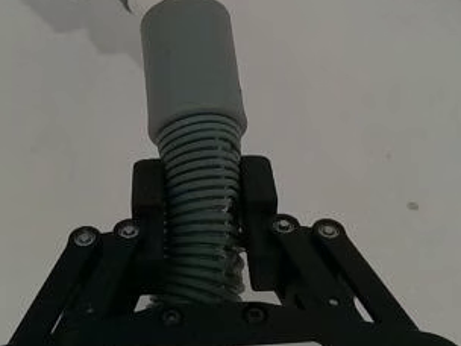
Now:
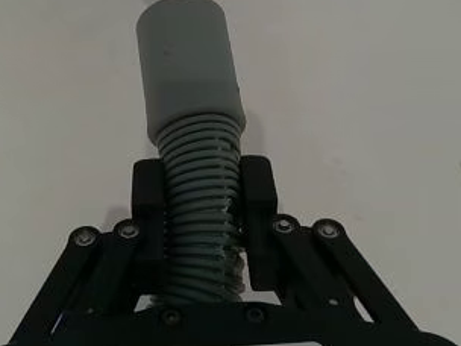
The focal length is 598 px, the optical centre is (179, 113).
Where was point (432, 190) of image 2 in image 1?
[366, 240]
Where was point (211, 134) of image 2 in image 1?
moved
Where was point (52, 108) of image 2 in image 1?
out of view
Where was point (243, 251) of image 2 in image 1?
on the gripper
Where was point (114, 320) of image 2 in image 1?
on the gripper
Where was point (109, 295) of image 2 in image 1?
on the gripper
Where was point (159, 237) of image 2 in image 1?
on the gripper
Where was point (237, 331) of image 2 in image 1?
on the gripper
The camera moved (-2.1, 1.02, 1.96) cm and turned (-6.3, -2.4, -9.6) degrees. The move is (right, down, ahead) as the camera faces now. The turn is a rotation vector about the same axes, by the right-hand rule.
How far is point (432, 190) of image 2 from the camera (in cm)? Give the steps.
In image 1: (366, 240)
Lens distortion: small
With the camera's turn undone = (366, 240) rotated by (6.3, 2.4, 9.6) degrees = (371, 205)
Shift in x = 371 − 432 = -61 px
Pixels from centre = 371 − 179 = 192 px
Depth = (focal length × move right − pixels from centre × move ahead) / shift = (598 × (-2.1) − 192 × 1.96) / (-61) = (-1255.8 − 376.32) / (-61) = -1632.12 / (-61) = 26.8 cm
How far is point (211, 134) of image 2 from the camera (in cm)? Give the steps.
In image 1: it moved, so can't triangulate
Depth ≈ 16.6 cm
